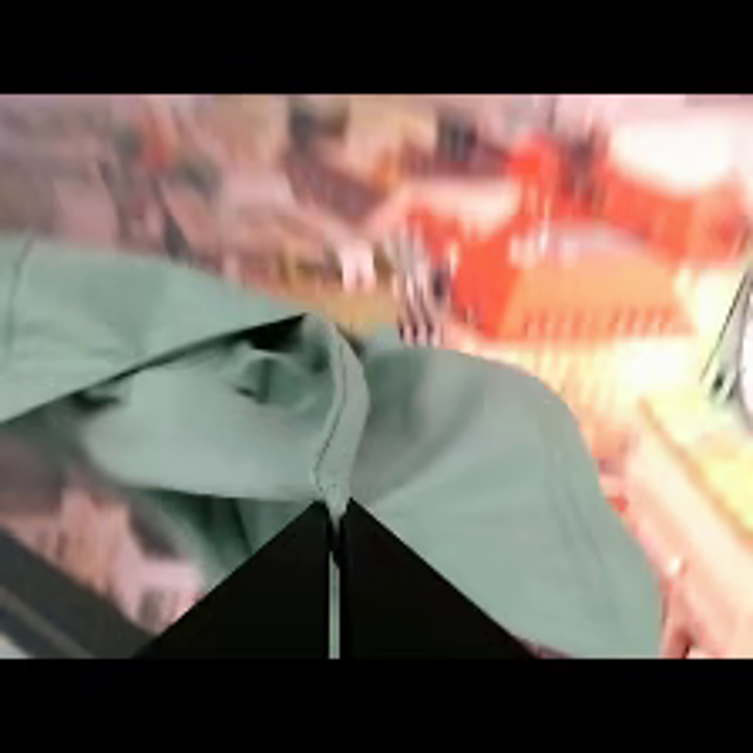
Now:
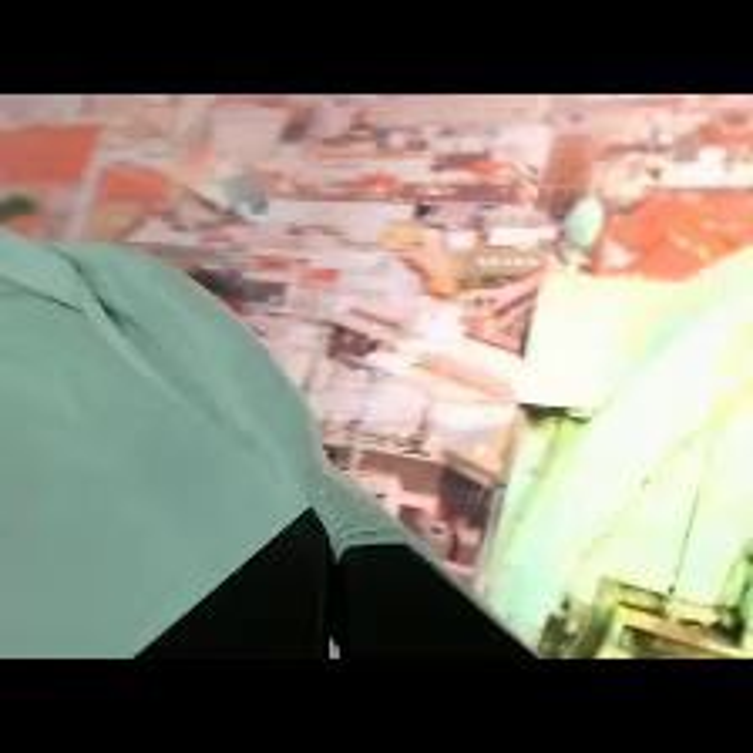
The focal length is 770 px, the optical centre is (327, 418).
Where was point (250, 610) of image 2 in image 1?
on the gripper
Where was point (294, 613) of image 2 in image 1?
on the gripper
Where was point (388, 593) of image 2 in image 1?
on the gripper
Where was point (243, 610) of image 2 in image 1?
on the gripper
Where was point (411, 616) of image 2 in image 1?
on the gripper
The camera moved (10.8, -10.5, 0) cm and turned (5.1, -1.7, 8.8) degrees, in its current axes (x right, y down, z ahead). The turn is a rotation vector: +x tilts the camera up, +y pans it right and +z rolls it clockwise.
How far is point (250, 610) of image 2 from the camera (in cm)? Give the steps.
Same point in image 1: it moves with the camera, so can't triangulate
Depth by eye: about 13.4 cm
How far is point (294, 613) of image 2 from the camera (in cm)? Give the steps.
Same point in image 1: it moves with the camera, so can't triangulate
Depth by eye: about 13.4 cm
